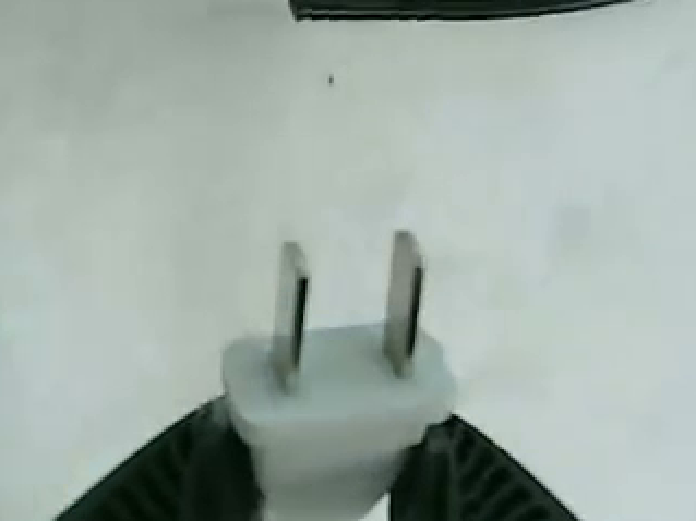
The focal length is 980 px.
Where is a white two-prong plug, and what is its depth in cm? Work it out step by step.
Position in the image: (330, 406)
Endpoints: (243, 439), (452, 385)
Size in pixels = √((452 - 243)² + (439 - 385)²) = 216 px
Physical size ≈ 2.7 cm
Distance from the camera = focal length × physical size / size in pixels = 980 × 2.7 / 216 = 12.2 cm
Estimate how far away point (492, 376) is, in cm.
21.3
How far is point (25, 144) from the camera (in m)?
0.186
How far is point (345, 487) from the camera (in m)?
0.129
